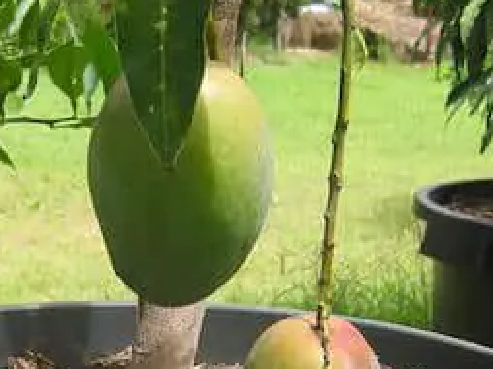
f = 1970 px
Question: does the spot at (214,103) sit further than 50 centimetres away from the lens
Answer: Yes

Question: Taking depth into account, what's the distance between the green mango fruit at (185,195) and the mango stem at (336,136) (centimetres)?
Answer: Approx. 8.8 centimetres

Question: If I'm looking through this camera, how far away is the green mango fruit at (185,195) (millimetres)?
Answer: Approx. 983 millimetres

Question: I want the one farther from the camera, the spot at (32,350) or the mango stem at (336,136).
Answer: The spot at (32,350)

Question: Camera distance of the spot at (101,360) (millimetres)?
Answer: Approx. 1558 millimetres

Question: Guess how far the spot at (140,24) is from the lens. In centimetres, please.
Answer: Approx. 92.8 centimetres

